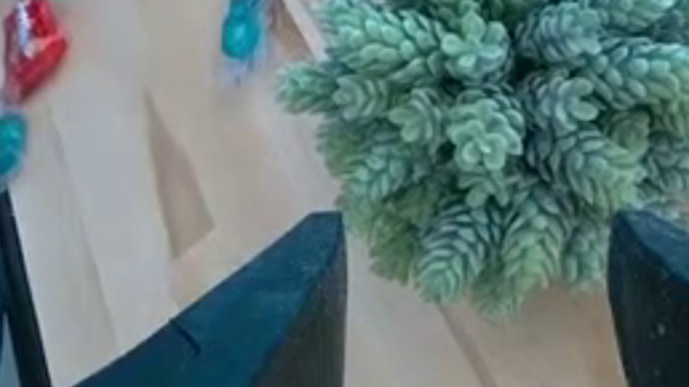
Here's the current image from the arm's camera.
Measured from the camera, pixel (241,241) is 455 mm away.
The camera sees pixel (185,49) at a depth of 523 mm.
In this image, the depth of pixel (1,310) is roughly 543 mm.
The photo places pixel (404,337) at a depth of 386 mm.
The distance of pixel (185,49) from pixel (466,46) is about 310 mm.
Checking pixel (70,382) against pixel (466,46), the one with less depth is pixel (466,46).
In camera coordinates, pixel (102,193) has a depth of 529 mm.
